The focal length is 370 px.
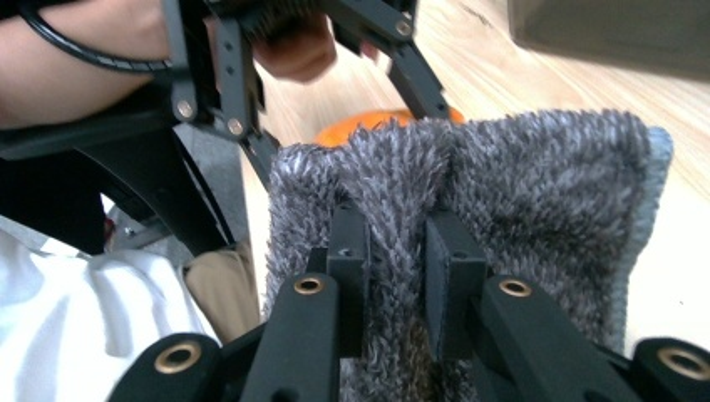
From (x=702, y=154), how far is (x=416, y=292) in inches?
8.95

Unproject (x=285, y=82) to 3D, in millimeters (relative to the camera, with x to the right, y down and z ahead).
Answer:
(-74, -126, 388)

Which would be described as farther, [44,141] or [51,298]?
[44,141]

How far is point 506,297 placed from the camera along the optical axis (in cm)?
6.3

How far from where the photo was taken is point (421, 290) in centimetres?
8.3

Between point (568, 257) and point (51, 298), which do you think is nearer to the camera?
point (568, 257)

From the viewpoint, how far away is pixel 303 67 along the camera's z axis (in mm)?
207

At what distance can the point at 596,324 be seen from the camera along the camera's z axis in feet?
0.305

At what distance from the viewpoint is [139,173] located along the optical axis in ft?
1.385

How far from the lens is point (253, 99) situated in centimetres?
15.8

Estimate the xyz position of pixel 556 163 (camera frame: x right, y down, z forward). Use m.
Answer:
(0.046, -0.009, 0.083)

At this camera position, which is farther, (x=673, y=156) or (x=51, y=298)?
(x=51, y=298)

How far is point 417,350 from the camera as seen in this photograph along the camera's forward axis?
0.083 meters

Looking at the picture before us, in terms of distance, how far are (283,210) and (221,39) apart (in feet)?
0.344

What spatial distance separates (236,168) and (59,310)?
4.075 ft

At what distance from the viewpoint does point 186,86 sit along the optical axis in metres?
0.152

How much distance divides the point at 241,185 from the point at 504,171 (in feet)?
4.571
